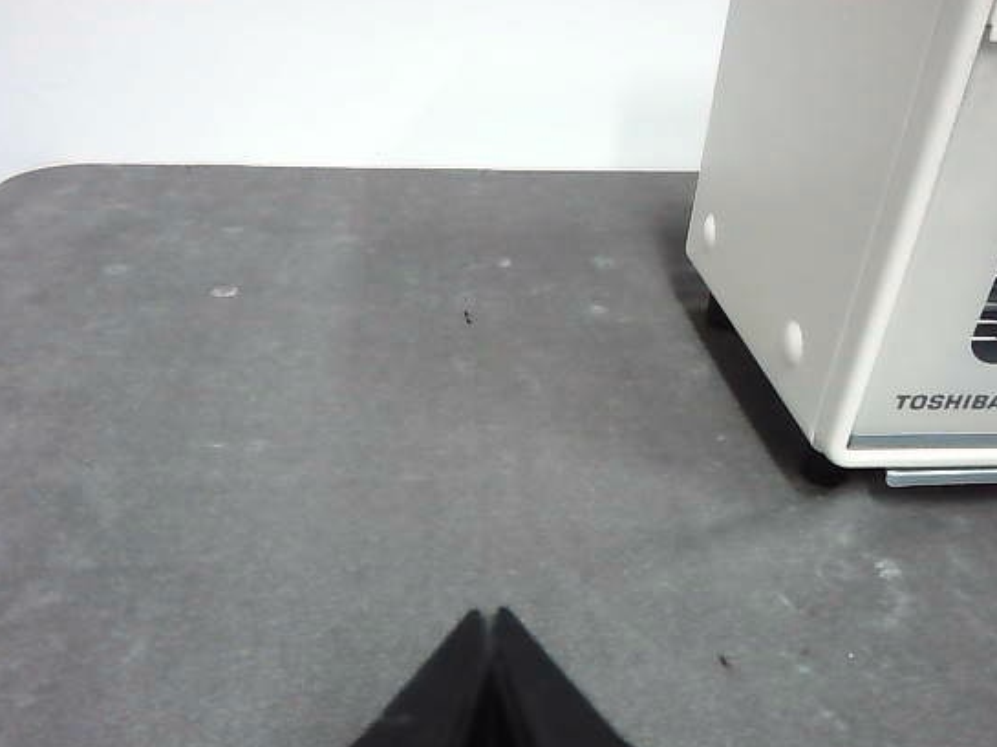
[INFO] range to the cream toaster oven from gripper tips (inches): 8.7
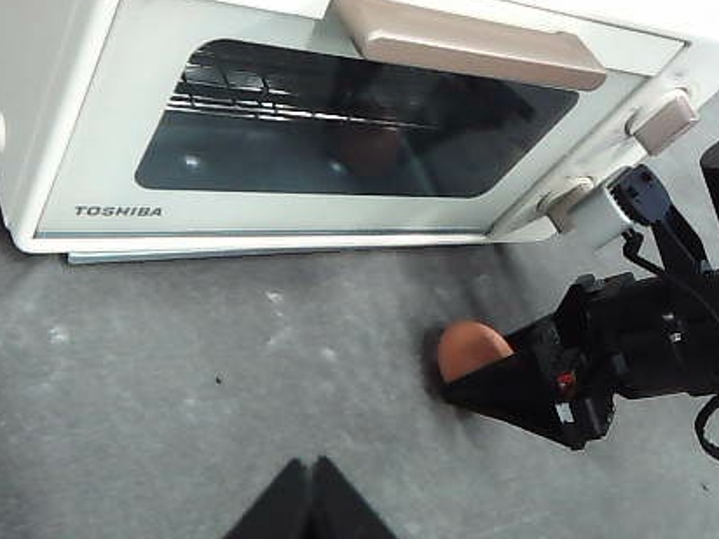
[INFO] range to the cream toaster oven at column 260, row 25 from gripper tips (inches): 8.1
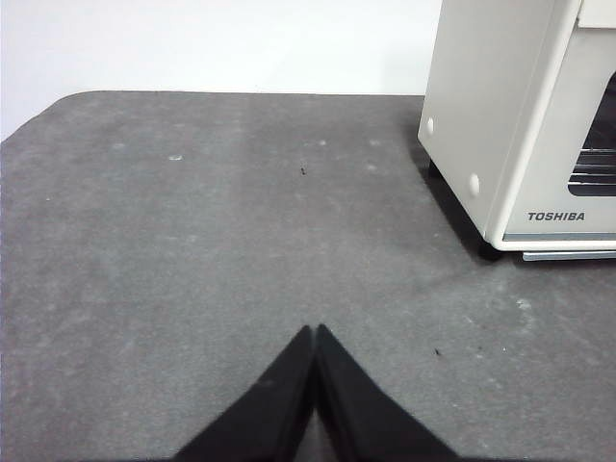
[INFO] range to the cream toaster oven from gripper tips (inches): 8.7
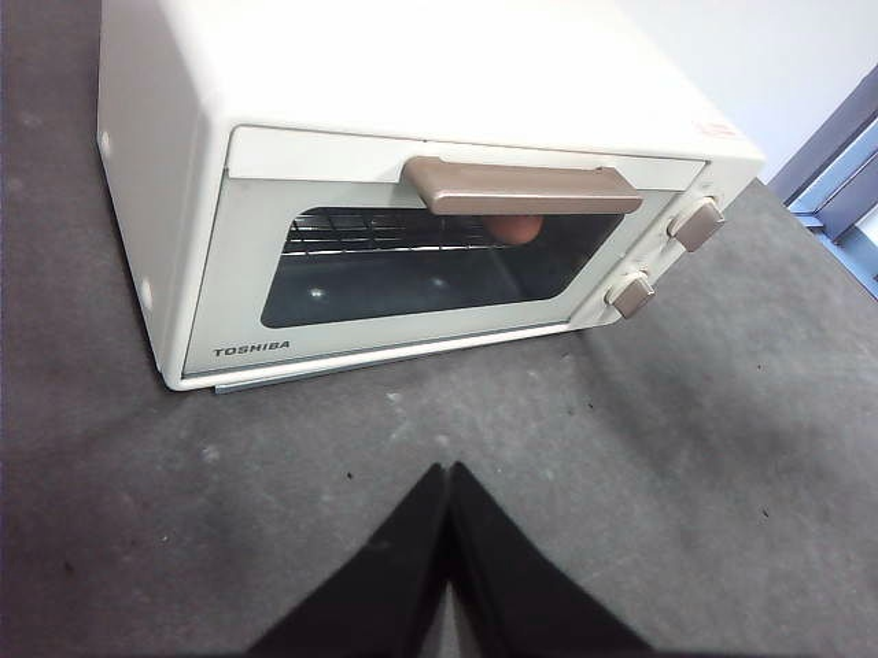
[INFO] range to the cream toaster oven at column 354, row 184 from gripper tips (inches): 6.9
